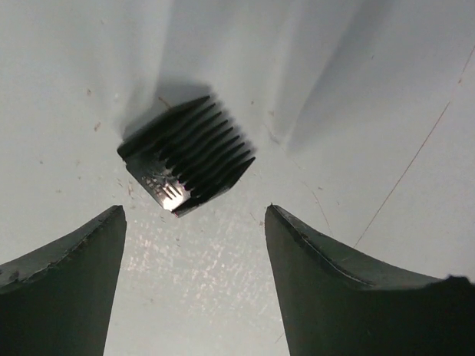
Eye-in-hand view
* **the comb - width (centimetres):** 5.4
